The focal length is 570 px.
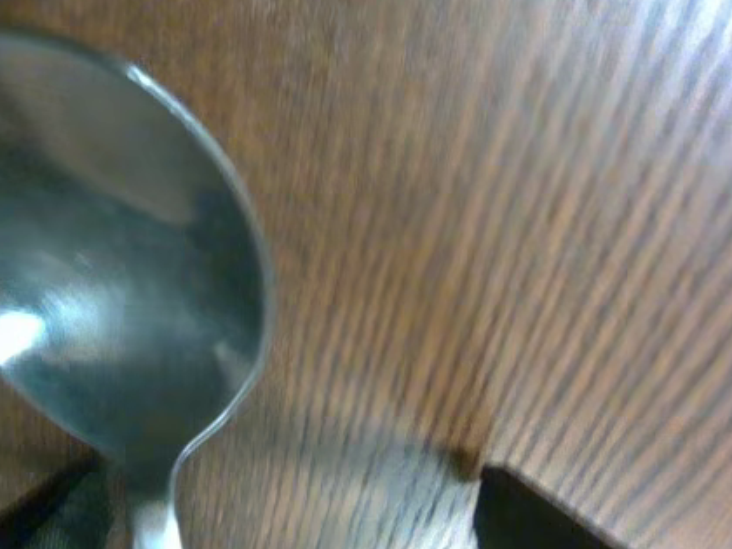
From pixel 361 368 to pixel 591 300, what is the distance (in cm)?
3.5

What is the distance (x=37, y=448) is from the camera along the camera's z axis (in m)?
0.084

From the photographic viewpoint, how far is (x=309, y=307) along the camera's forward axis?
81 mm

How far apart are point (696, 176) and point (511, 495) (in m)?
0.050

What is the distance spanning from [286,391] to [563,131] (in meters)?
0.053

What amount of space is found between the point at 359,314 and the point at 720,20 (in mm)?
57

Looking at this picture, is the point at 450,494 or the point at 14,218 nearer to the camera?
the point at 14,218

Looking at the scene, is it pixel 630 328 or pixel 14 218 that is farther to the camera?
pixel 630 328

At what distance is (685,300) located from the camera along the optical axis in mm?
92

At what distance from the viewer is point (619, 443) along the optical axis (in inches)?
4.04

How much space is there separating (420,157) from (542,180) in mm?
17

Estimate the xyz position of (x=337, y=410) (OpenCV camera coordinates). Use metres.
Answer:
(-0.005, 0.022, 0.090)

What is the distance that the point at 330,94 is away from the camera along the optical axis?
0.069 meters

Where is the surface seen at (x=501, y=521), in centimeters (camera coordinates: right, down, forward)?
(1.9, 3.6, 8.4)

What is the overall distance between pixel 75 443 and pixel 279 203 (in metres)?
0.052

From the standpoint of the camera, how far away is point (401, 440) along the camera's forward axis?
95 millimetres

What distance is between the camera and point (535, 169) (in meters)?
0.078

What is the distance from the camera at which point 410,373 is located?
89 millimetres

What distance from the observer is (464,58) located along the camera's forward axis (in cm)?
7.0

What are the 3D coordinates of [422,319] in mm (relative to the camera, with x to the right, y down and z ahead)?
(8, 7, 85)
